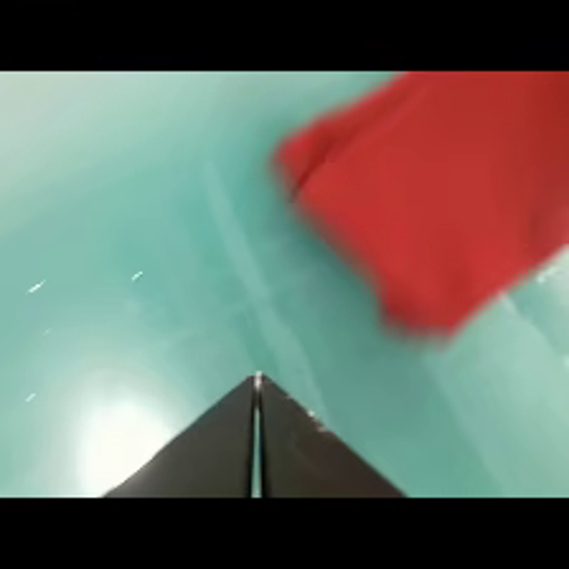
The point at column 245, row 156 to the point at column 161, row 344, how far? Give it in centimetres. 16.4 centimetres
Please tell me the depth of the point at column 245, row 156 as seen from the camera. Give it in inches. 19.3 inches
